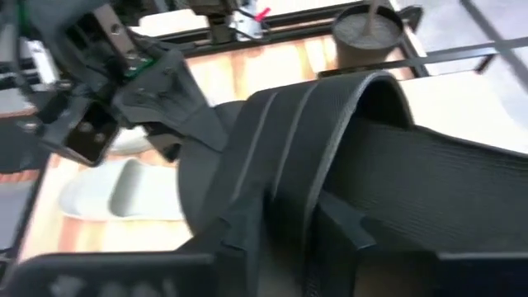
range to the wide strap seen at (293, 209) from gripper tips (cm) = 1.6
